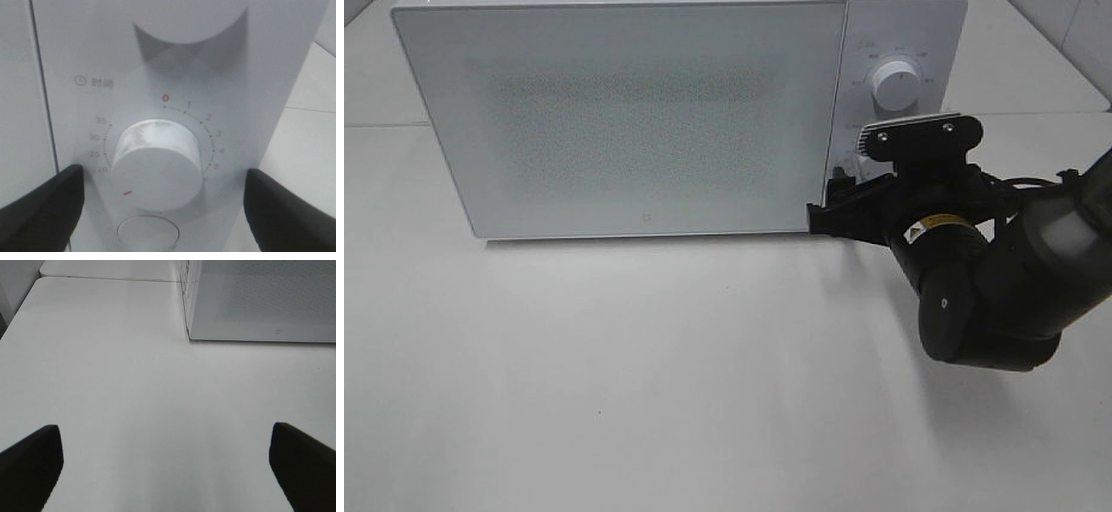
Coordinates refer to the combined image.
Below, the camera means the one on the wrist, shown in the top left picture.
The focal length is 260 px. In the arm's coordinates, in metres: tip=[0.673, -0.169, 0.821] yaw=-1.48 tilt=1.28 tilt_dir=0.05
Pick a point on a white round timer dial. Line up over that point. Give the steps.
White round timer dial: pixel (156, 168)
Where the gripper would land: (168, 184)
Error right in the image ~ -0.008 m
Error up in the image ~ -0.010 m (measured parallel to the ground, though from here the point appears above the landing spot)
Image right, in the arm's axes = (cos(yaw), sin(yaw)) = (cos(-1.48), sin(-1.48)) = (0.091, -0.996)
Image up, in the arm's axes = (-sin(yaw), cos(yaw)) = (0.996, 0.091)
Move = error right * image right + error up * image up = -0.008 * (0.091, -0.996) + (-0.010) * (0.996, 0.091) = (-0.011, 0.007) m
New position = tip + move = (0.673, -0.169) + (-0.011, 0.007) = (0.662, -0.162) m
Distance to move = sqrt((-0.011)**2 + 0.007**2) = 0.013 m
Lined up before moving (within 0.02 m)? 0.013 < 0.02, so yes
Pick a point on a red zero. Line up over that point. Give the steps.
Red zero: pixel (165, 97)
Where the gripper would land: (168, 184)
Error right in the image ~ -0.006 m
Error up in the image ~ 0.007 m
Image right, in the arm's axes = (cos(yaw), sin(yaw)) = (cos(-1.48), sin(-1.48)) = (0.091, -0.996)
Image up, in the arm's axes = (-sin(yaw), cos(yaw)) = (0.996, 0.091)
Move = error right * image right + error up * image up = -0.006 * (0.091, -0.996) + 0.007 * (0.996, 0.091) = (0.006, 0.007) m
New position = tip + move = (0.673, -0.169) + (0.006, 0.007) = (0.679, -0.162) m
Distance to move = sqrt(0.006**2 + 0.007**2) = 0.009 m
Lined up before moving (within 0.02 m)? 0.009 < 0.02, so yes
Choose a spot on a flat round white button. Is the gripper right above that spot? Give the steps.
Flat round white button: pixel (147, 231)
Where the gripper would land: (168, 184)
Error right in the image ~ -0.005 m
Error up in the image ~ 0.000 m
Image right, in the arm's axes = (cos(yaw), sin(yaw)) = (cos(-1.48), sin(-1.48)) = (0.091, -0.996)
Image up, in the arm's axes = (-sin(yaw), cos(yaw)) = (0.996, 0.091)
Move = error right * image right + error up * image up = -0.005 * (0.091, -0.996) + 0.000 * (0.996, 0.091) = (0.000, 0.005) m
New position = tip + move = (0.673, -0.169) + (0.000, 0.005) = (0.673, -0.164) m
Distance to move = sqrt(0.000**2 + 0.005**2) = 0.005 m
Lined up (within 0.02 m)? 0.005 < 0.02, so yes
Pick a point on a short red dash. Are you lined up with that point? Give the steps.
Short red dash: pixel (126, 192)
Where the gripper would land: (168, 184)
Error right in the image ~ -0.018 m
Error up in the image ~ -0.011 m
Image right, in the arm's axes = (cos(yaw), sin(yaw)) = (cos(-1.48), sin(-1.48)) = (0.091, -0.996)
Image up, in the arm's axes = (-sin(yaw), cos(yaw)) = (0.996, 0.091)
Move = error right * image right + error up * image up = -0.018 * (0.091, -0.996) + (-0.011) * (0.996, 0.091) = (-0.013, 0.017) m
New position = tip + move = (0.673, -0.169) + (-0.013, 0.017) = (0.660, -0.152) m
Distance to move = sqrt((-0.013)**2 + 0.017**2) = 0.021 m
Lined up (within 0.02 m)? 0.021 >= 0.02, so no
